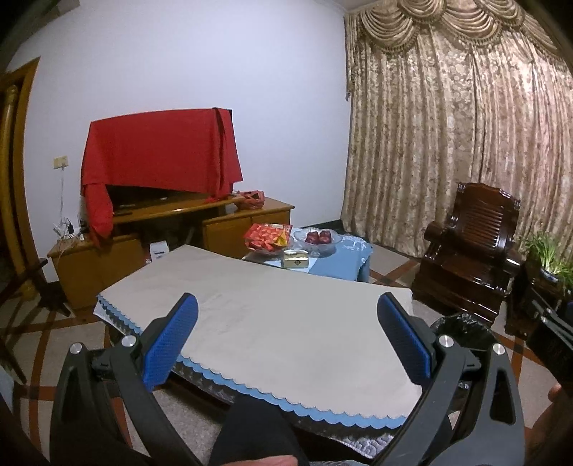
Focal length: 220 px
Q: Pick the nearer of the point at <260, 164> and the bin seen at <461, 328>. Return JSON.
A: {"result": "bin seen at <461, 328>"}
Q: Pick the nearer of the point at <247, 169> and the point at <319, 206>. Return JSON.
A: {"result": "point at <247, 169>"}
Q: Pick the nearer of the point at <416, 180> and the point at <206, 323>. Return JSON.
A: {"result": "point at <206, 323>"}
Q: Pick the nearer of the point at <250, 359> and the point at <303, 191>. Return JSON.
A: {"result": "point at <250, 359>"}
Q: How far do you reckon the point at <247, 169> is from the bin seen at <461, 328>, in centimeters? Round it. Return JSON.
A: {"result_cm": 207}
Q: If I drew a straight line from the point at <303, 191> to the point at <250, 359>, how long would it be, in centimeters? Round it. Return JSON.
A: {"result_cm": 222}
